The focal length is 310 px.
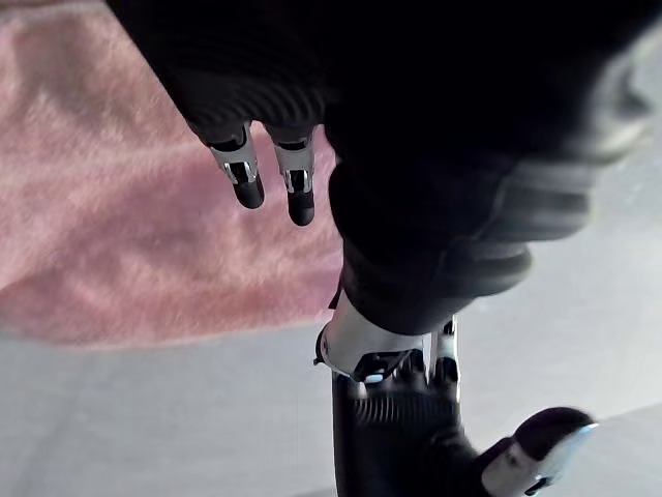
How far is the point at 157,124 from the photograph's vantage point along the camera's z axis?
0.211 m

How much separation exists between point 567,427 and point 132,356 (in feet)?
1.521

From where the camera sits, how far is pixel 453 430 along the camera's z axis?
145 millimetres

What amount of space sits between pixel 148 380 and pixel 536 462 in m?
0.482

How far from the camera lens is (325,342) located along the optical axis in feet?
0.412

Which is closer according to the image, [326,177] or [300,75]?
[300,75]

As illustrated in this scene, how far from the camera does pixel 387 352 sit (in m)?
0.111

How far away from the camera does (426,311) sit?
0.271ft

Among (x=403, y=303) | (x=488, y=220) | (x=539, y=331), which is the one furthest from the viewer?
(x=539, y=331)

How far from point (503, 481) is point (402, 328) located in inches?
3.15

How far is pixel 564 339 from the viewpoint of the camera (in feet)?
1.562

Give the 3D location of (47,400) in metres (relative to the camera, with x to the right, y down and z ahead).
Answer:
(-0.396, 0.190, 0.418)

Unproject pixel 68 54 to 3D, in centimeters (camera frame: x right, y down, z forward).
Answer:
(-15.9, -11.9, 18.1)

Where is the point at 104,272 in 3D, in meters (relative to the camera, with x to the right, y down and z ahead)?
(-0.199, 0.012, 0.264)

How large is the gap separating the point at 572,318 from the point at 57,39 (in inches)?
23.88

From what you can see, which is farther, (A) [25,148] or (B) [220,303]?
(B) [220,303]

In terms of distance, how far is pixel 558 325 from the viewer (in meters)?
0.462

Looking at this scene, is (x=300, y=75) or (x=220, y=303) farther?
(x=220, y=303)

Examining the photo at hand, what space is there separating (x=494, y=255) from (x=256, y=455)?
2.333 ft

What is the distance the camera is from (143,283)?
0.276 m

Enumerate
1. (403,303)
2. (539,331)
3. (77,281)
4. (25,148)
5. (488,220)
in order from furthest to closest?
(539,331), (77,281), (25,148), (403,303), (488,220)

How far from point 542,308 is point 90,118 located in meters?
0.527

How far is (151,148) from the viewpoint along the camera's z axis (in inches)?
8.63
